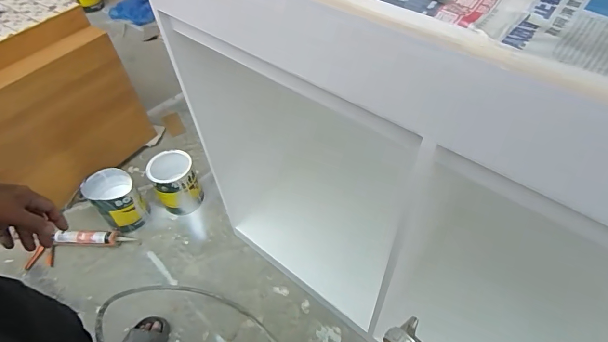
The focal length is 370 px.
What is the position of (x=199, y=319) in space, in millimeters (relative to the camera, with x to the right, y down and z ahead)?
(-338, 480, 1179)

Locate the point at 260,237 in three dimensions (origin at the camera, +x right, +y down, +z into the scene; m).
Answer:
(-0.150, 0.230, 1.269)

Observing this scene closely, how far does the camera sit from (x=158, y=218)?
1412 mm

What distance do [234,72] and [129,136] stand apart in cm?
79.8

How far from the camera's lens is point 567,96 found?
334 mm

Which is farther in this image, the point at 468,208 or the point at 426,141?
the point at 468,208

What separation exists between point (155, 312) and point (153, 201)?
0.473 metres

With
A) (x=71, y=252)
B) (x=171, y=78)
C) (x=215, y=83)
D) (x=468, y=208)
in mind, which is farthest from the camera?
(x=171, y=78)

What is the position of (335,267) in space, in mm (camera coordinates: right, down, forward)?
(101, 309, 1175)

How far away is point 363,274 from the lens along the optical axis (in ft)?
3.754

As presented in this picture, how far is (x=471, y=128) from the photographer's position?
16.21 inches

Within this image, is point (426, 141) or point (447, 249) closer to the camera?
point (426, 141)

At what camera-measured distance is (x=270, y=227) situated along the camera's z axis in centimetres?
125.8

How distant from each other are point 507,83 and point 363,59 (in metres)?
0.167

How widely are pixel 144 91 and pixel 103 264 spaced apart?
124.7cm

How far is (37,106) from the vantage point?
49.44 inches

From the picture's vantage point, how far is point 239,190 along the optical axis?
1.225 metres

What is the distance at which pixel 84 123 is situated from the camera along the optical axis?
136.8 cm

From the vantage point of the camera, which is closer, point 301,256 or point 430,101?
point 430,101

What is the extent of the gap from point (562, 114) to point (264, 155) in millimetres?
891

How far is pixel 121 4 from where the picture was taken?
2.436 m

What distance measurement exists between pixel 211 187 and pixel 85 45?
676mm

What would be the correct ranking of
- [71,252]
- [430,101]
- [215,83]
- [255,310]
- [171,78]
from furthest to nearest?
1. [171,78]
2. [71,252]
3. [255,310]
4. [215,83]
5. [430,101]
